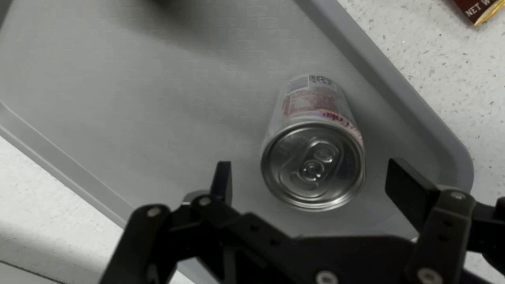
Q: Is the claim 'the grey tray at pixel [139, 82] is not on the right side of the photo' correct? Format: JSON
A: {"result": "yes"}
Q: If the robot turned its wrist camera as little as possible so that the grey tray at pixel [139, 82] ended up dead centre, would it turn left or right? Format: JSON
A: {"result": "left"}
